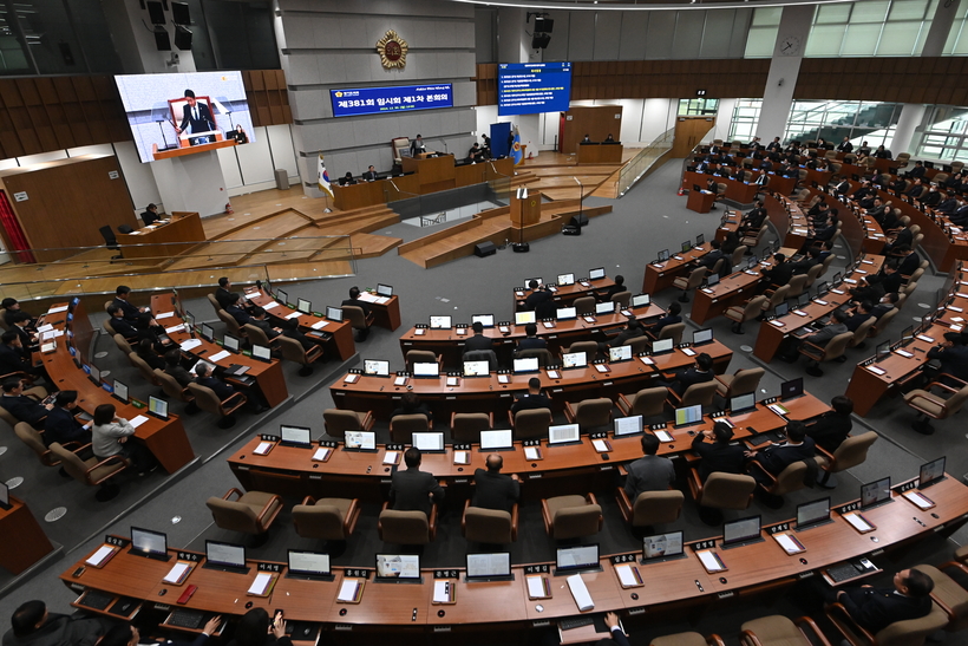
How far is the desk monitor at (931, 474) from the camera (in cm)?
514.5
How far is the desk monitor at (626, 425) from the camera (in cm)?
609.0
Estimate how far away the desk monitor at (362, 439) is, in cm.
596.1
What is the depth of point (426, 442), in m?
5.914
